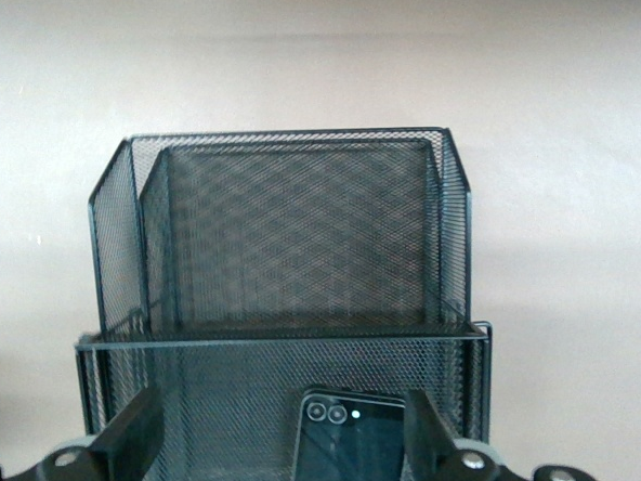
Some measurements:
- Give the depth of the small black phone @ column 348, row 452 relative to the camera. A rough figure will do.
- 26cm
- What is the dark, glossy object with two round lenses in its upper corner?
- It is a smartphone seen from the back.
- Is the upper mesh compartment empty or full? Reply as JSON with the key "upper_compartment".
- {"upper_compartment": "empty"}
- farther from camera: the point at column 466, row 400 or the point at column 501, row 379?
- The point at column 501, row 379
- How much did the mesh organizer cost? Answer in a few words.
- Can't tell from the photo.
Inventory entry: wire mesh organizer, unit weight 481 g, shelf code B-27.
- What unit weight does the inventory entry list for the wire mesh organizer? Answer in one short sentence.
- The listed unit weight is 481 g.
